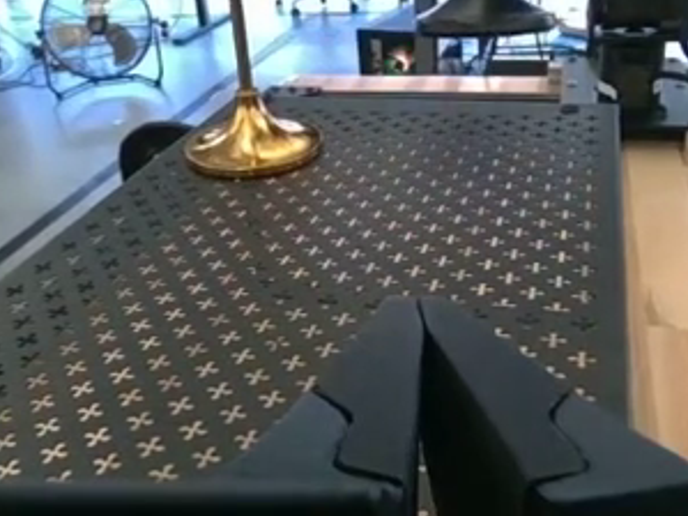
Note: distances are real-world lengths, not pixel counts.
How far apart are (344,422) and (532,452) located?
0.056 ft

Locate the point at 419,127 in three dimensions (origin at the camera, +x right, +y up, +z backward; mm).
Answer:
(41, 70, -395)

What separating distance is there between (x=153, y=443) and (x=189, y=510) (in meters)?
0.179

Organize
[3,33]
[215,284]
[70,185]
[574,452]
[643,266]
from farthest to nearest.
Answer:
[3,33] > [70,185] > [643,266] > [215,284] > [574,452]

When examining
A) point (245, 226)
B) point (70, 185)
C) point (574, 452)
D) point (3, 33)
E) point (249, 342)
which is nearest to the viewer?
point (574, 452)

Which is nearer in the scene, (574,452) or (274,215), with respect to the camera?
(574,452)

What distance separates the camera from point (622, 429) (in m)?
0.066

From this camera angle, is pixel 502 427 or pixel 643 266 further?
pixel 643 266

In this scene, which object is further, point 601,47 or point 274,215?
point 601,47

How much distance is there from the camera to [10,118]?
3879 mm

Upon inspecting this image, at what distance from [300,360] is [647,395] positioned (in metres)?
0.263

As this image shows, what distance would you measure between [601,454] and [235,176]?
0.993 ft

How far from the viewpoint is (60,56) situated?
4253 mm

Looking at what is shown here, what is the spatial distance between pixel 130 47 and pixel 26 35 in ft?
4.103

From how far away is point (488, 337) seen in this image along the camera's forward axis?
91 mm

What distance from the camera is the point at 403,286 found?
0.858 feet

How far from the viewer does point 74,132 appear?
11.843 feet

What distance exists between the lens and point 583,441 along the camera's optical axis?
0.212 feet

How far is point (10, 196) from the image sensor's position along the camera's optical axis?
2994 mm

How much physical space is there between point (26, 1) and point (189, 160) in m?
5.600

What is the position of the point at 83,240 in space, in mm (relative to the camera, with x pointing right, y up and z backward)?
(-107, 7, -309)

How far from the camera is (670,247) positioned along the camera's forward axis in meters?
0.549

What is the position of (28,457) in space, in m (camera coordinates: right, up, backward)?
(-0.085, -0.053, -0.204)
